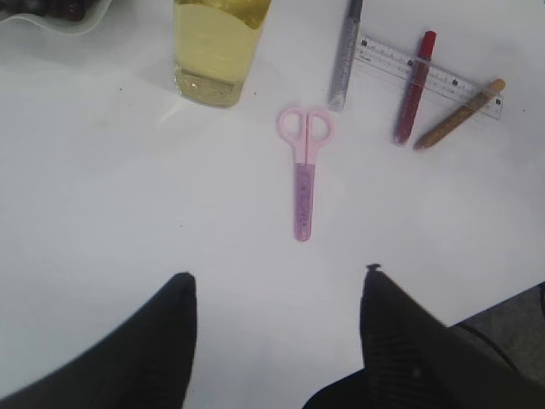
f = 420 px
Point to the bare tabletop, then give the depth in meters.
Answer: [126, 196], 0.341 m
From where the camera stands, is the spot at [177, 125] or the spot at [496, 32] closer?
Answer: The spot at [177, 125]
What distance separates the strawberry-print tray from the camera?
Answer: No strawberry-print tray in view, so I can't say.
